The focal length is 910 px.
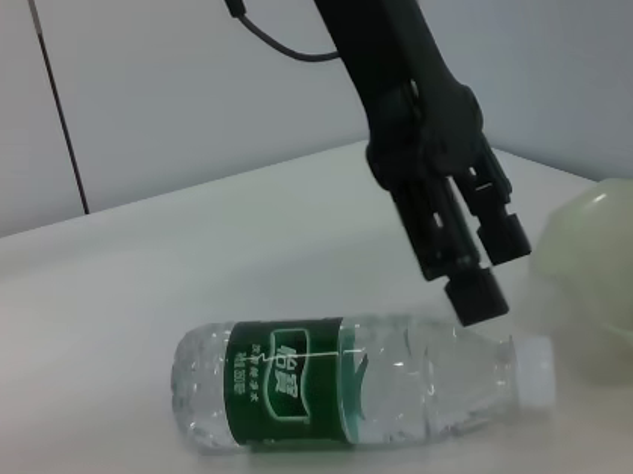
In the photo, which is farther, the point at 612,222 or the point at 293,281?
the point at 293,281

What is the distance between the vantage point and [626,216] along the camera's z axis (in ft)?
1.776

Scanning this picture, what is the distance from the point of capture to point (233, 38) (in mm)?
862

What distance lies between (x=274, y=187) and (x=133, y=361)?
12.35 inches

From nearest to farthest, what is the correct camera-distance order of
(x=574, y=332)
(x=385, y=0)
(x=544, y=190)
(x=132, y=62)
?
(x=385, y=0) → (x=574, y=332) → (x=544, y=190) → (x=132, y=62)

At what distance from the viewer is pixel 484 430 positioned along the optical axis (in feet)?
1.440

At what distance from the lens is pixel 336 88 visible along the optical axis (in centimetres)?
91.6

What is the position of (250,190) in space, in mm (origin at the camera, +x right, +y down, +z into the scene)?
(-61, -43, 843)

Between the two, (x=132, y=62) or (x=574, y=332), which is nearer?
(x=574, y=332)

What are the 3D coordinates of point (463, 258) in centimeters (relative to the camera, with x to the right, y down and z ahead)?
(6.1, 0.9, 37.8)

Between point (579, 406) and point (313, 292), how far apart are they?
0.718 ft

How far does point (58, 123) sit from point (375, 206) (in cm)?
30.1

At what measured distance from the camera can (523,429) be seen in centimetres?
43.5

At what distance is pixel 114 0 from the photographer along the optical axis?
812 millimetres

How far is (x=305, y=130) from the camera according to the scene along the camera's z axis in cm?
92.0

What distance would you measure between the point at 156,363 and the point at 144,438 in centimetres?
8.0

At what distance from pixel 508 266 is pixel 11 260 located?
0.413m

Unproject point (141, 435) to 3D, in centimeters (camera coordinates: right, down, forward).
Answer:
(-9.1, 10.3, 48.1)

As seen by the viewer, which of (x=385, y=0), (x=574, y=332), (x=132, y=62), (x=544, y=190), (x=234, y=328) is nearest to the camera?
(x=385, y=0)

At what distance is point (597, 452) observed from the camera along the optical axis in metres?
0.410

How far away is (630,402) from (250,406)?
18.2 centimetres

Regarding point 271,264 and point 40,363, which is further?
point 271,264

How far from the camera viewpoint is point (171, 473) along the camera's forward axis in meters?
0.446
